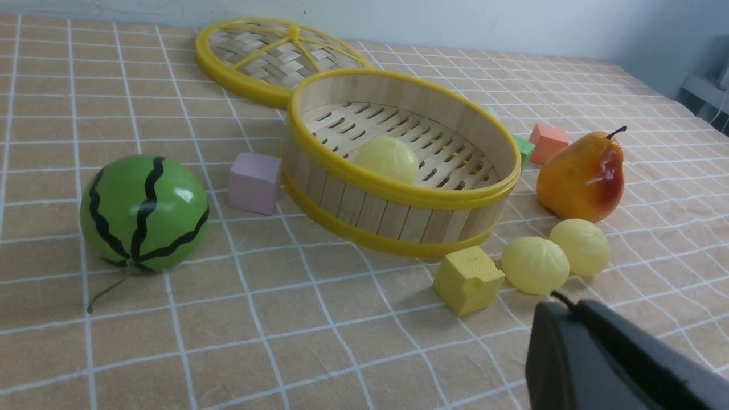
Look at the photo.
What's the basket at (434, 217)'s width?
Options: 12.1 inches | 7.5 inches | 4.7 inches
7.5 inches
How far into the scene is the basket at (434, 217), counting from the camera?
Options: 16.1 inches | 10.4 inches
16.1 inches
